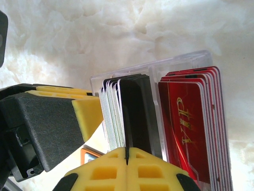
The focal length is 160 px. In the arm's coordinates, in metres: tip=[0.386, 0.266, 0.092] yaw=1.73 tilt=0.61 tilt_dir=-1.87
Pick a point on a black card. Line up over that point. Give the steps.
Black card: at (133, 115)
Where the gripper would land: (168, 118)
Gap right in the picture ~ -0.004 m
Gap up in the picture ~ 0.021 m
Picture right, in the arm's axes = (cos(yaw), sin(yaw)) = (cos(1.73), sin(1.73)) = (-0.159, 0.987)
Picture up, in the arm's axes = (-sin(yaw), cos(yaw)) = (-0.987, -0.159)
Move = gap right * picture right + gap up * picture up = -0.004 * (-0.159, 0.987) + 0.021 * (-0.987, -0.159) = (-0.020, -0.007) m
Goal = tip + move = (0.386, 0.266) + (-0.020, -0.007) = (0.366, 0.259) m
Distance to move = sqrt((-0.020)**2 + (-0.007)**2) = 0.021 m
Lined up before moving (within 0.02 m)? 0.021 >= 0.02, so no
